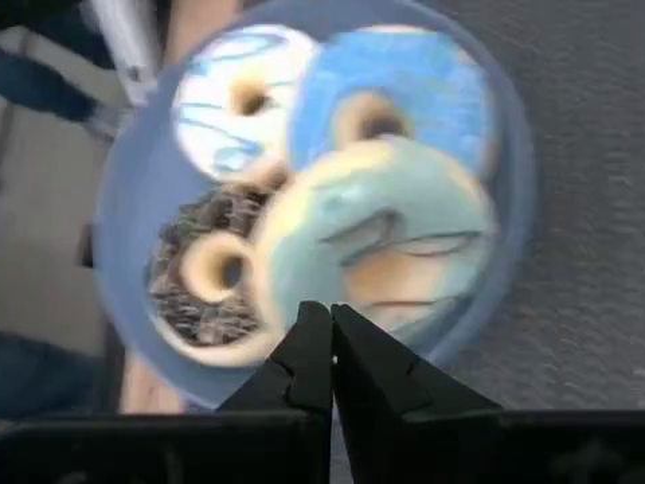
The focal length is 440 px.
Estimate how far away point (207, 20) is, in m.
0.27
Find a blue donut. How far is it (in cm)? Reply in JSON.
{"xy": [401, 65], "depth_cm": 15.6}
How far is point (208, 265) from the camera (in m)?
0.18
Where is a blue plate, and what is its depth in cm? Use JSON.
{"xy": [153, 182], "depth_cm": 22.1}
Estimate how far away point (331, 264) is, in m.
0.13
